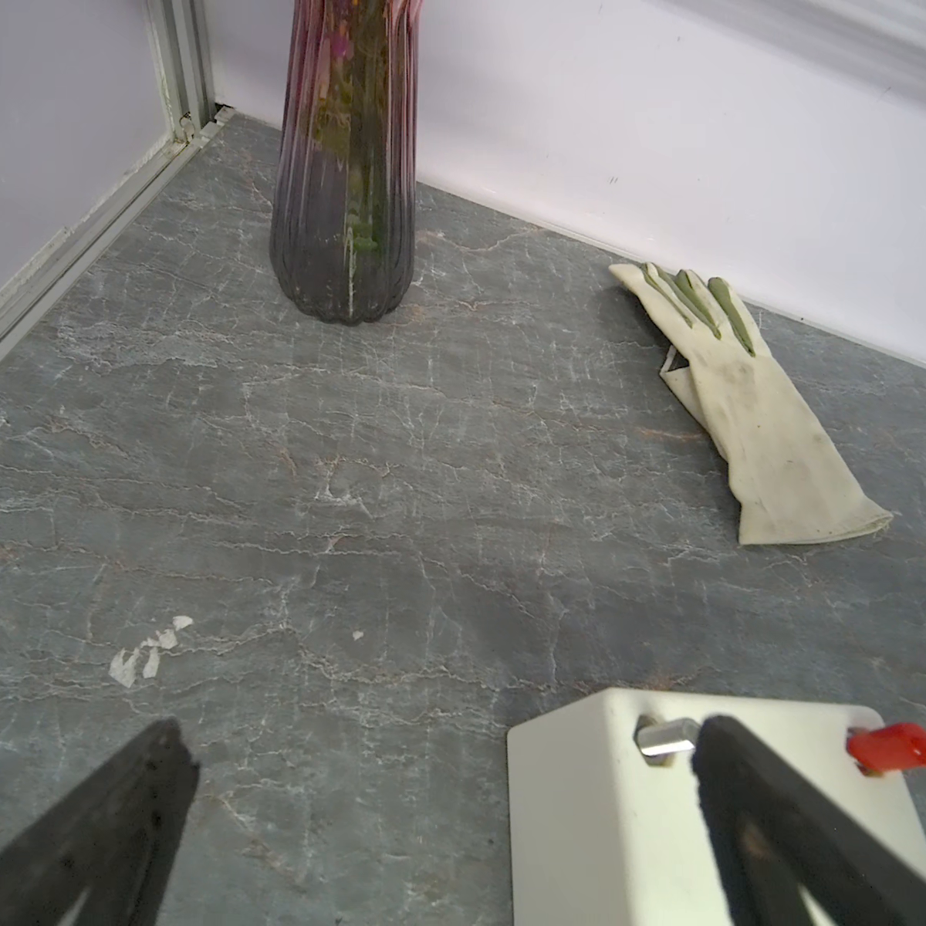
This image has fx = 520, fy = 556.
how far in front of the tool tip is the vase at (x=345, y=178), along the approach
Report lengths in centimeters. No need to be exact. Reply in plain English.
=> The gripper's remaining advance to be level with the vase at (x=345, y=178) is 28 centimeters.
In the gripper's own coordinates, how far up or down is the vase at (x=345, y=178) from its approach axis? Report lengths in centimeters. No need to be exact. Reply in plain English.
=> The gripper's vertical error to the vase at (x=345, y=178), expressed in its own frame, is 9 centimeters up.
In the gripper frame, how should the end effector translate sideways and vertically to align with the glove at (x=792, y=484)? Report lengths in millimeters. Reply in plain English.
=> Aligning the claw with the glove at (x=792, y=484) in the gripper's frame takes 266 millimeters right and 102 millimeters down.
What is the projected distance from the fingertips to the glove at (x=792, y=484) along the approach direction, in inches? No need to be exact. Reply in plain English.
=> The approach-axis offset between the TCP and the glove at (x=792, y=484) is 11 inches.
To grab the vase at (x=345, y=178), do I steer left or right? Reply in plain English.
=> Horizontally, the vase at (x=345, y=178) is offset from the gripper to the left.
